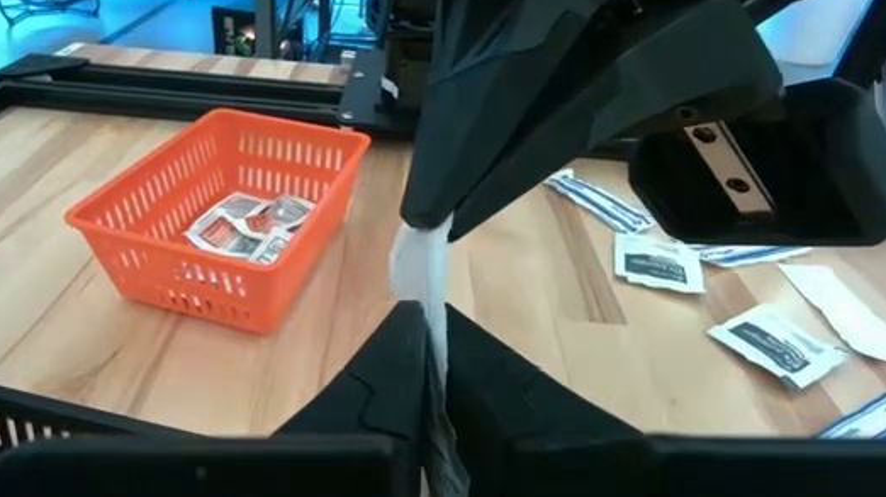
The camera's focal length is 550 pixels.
Operator: Using clock directions with 12 straight ahead, is the small white packet at (757, 333) nearer 9 o'clock or 3 o'clock for someone in front of the camera facing it?
Robot: 9 o'clock
Operator: Within the frame, could more equal-width items be lined up side by side to the right of the orange basket at (260, 155) than to its left?
Robot: Yes
Operator: Which side of the gripper, from the camera's view, would an incorrect description put the thin white packet at (856, 323) on, right or left?
Robot: Left
Operator: If you swept your gaze across the photo from one side edge to the other, which edge, right or left, should you start from to reach the orange basket at (260, 155) as late as possible?
Robot: Right
